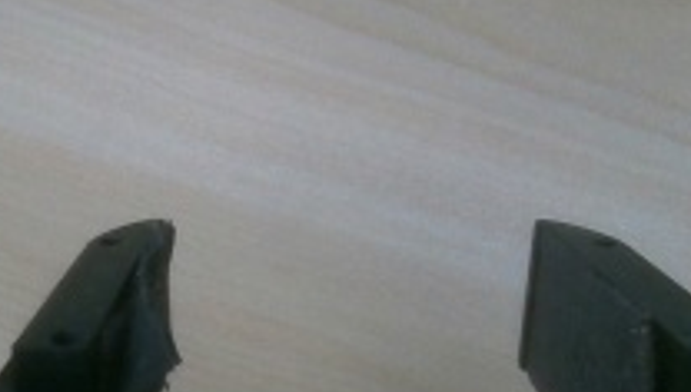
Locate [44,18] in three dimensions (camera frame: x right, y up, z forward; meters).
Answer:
(-0.074, 0.044, 0.173)

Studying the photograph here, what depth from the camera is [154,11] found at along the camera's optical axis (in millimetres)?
171

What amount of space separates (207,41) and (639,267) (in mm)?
113

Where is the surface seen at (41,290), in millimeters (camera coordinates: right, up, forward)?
(-69, -21, 157)

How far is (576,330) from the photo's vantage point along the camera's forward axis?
92 millimetres

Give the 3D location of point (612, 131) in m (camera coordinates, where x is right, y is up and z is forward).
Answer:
(0.055, 0.013, 0.156)

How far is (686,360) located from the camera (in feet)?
0.24

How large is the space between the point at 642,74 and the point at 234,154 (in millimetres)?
89

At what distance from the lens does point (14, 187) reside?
163 millimetres

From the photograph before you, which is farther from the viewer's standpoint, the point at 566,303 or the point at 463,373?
the point at 463,373

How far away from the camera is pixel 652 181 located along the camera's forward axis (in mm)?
153

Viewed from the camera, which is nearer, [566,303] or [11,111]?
[566,303]

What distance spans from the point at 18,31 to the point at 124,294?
0.12 m

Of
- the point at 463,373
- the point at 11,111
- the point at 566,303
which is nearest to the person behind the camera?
the point at 566,303

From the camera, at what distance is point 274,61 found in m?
0.17

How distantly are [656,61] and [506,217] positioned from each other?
0.05m

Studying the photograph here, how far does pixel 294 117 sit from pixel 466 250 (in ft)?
0.16

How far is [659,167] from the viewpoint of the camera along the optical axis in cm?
15.3

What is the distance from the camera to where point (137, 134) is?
16.4 centimetres

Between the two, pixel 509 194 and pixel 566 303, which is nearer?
pixel 566 303

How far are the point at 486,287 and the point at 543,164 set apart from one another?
29 mm

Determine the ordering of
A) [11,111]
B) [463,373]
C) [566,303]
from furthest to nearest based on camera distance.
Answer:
[11,111] → [463,373] → [566,303]

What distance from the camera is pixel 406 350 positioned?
149 millimetres
